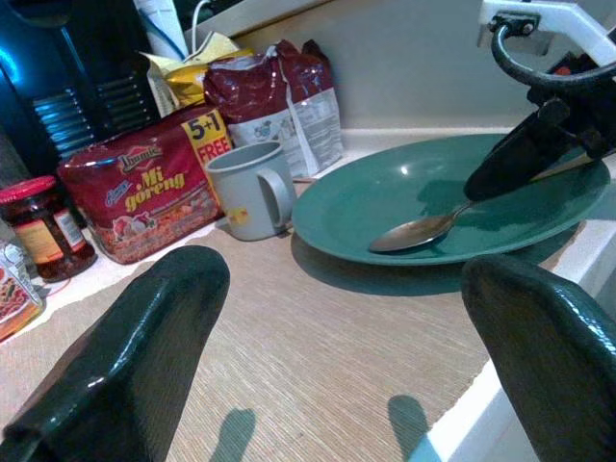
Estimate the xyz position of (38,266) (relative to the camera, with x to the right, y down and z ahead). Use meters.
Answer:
(-0.287, 0.035, 0.403)

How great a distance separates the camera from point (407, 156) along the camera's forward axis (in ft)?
1.335

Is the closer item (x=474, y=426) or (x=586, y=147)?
(x=474, y=426)

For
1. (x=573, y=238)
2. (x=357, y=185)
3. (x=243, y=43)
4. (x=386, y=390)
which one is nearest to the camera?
(x=386, y=390)

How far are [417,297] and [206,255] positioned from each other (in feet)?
0.593

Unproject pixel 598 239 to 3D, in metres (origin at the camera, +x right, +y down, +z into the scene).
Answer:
(0.185, 0.004, 0.252)

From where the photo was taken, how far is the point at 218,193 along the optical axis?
37.1 centimetres

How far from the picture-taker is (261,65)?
1.503 ft

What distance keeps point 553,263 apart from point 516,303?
0.193 metres

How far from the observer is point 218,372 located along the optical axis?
0.228m

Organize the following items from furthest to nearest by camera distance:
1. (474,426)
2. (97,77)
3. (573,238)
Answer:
(97,77) → (573,238) → (474,426)

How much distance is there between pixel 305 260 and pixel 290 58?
287 millimetres

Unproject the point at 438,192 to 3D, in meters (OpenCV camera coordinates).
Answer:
(0.114, -0.037, 0.355)

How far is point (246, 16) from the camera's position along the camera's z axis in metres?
0.547

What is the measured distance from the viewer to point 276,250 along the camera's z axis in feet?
1.142

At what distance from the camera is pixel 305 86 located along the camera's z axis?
19.31 inches

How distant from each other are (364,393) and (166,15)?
621 millimetres

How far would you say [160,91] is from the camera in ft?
1.797

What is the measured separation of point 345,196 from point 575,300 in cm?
30.9

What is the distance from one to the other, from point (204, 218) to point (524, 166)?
32.4cm

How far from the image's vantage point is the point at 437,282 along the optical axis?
0.250 meters

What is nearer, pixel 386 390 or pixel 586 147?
pixel 386 390

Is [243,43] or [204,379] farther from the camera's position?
[243,43]
